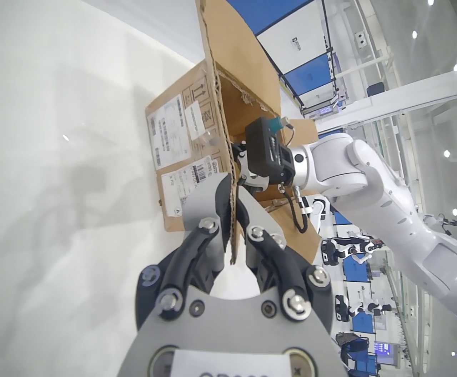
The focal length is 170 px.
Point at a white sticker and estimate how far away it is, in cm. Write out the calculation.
Location: (169, 136)
Opposite edges: (163, 105), (174, 163)
Apparent span = √((174 − 163)² + (163 − 105)²) = 59 px
Actual span ≈ 9.2 cm
Distance = focal length × actual span ÷ apparent span = 170 × 9.2 ÷ 59 = 26.5 cm
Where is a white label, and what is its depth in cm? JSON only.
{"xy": [192, 113], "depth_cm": 21.7}
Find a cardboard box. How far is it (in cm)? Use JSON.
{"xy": [208, 107], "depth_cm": 19.6}
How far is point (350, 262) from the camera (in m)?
5.807
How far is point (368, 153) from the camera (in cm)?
25.9
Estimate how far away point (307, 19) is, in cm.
240.9
